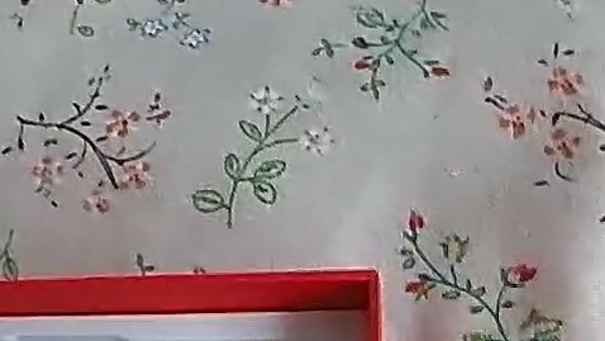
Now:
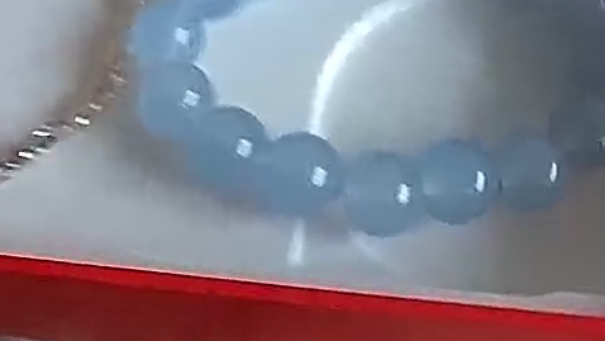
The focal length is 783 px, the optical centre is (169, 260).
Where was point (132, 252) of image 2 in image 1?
out of view
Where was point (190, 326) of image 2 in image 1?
out of view
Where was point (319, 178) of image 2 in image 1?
out of view
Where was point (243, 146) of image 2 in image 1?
out of view
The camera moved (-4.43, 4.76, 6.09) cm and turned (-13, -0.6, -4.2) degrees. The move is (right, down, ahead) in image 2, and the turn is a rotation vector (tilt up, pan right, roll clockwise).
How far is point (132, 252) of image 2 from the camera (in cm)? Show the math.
In image 1: out of view, so can't triangulate
Depth by eye: about 11.6 cm
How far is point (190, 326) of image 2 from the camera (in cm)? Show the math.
In image 1: out of view, so can't triangulate
Depth by eye: about 10.8 cm
